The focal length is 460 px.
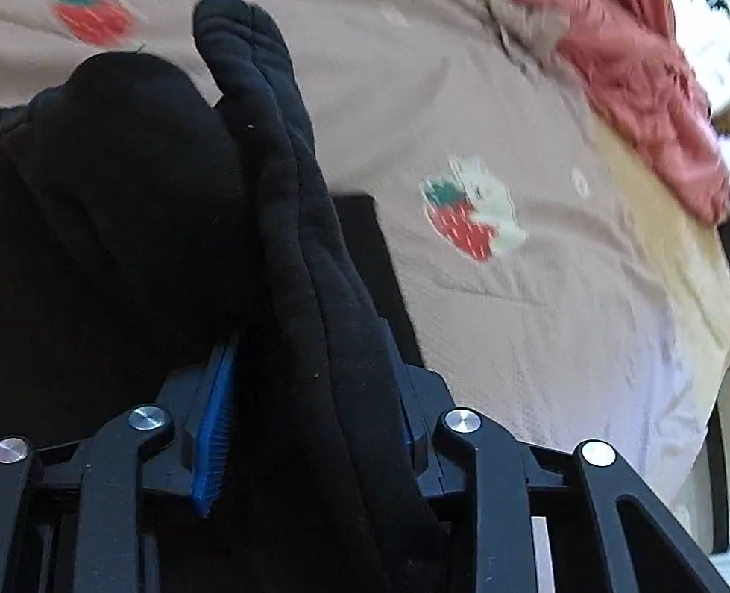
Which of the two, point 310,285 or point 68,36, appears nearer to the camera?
point 310,285

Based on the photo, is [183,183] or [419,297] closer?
[183,183]

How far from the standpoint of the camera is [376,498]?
0.236ft

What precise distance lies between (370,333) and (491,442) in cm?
3.1

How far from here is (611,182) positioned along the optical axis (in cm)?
52.4

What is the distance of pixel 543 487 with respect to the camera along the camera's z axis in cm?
7.3

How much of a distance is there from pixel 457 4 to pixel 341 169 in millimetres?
308

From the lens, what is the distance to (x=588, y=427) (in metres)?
0.341

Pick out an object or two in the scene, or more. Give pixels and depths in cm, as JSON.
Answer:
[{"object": "rounded black bulk", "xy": [124, 165], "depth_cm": 9.7}, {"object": "beige blanket", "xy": [490, 106], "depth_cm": 40.8}]

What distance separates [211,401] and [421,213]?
0.798 ft

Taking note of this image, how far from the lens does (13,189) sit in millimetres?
137

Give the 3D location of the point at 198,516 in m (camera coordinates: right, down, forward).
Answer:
(-0.026, 0.037, 0.066)

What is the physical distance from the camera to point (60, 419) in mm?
135

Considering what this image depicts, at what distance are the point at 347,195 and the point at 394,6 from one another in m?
0.241

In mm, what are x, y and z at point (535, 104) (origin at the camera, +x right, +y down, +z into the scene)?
(206, -214, 479)

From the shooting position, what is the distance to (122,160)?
0.097 m

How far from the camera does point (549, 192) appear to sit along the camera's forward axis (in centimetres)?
40.7

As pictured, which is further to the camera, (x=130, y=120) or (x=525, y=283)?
(x=525, y=283)
